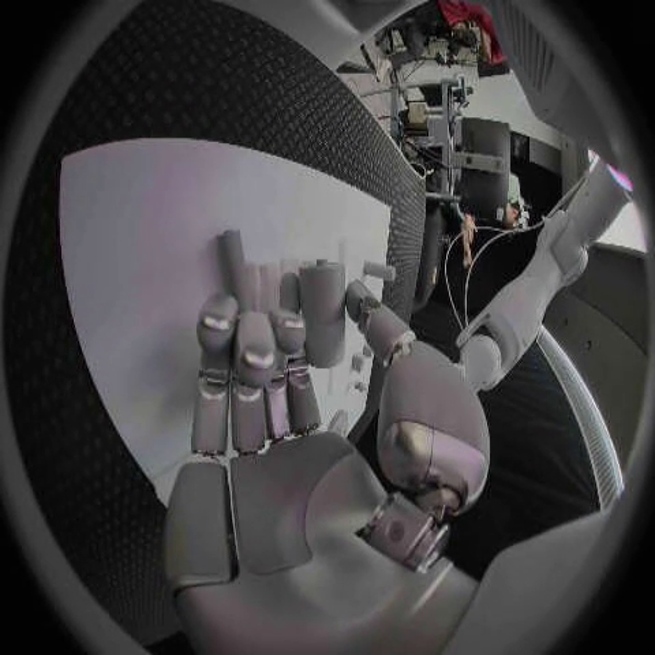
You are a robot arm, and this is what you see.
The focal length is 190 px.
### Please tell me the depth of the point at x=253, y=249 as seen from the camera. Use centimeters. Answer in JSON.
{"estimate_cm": 12}

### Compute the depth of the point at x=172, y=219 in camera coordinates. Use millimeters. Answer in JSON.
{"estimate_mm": 76}

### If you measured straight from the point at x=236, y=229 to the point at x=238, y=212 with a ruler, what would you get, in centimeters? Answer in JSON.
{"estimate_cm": 1}

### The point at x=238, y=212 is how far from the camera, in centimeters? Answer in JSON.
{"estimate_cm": 11}

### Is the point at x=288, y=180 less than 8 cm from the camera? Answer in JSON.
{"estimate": false}

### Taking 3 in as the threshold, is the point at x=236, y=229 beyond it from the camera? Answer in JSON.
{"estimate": true}

